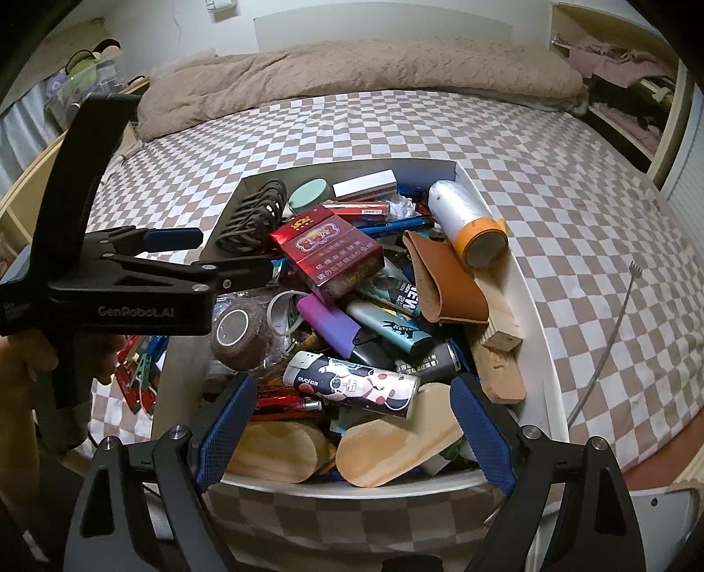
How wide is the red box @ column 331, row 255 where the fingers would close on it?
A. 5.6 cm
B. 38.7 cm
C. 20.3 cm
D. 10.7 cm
A
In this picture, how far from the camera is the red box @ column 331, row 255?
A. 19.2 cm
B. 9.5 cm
A
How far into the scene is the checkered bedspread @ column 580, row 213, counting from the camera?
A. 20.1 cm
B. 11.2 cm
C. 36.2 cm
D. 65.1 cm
C
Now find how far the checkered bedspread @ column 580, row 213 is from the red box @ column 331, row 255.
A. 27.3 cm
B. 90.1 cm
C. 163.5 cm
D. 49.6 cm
D
